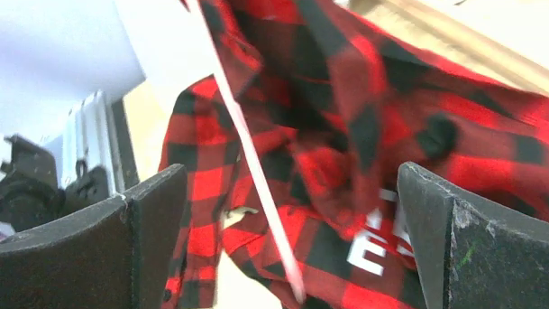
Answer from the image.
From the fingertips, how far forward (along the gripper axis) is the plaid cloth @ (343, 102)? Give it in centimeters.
6 cm ahead.

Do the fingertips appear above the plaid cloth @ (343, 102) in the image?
No.

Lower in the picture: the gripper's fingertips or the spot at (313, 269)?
The spot at (313, 269) is lower in the picture.

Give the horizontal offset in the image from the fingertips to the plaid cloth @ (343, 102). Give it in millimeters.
Roughly 29 mm to the right.

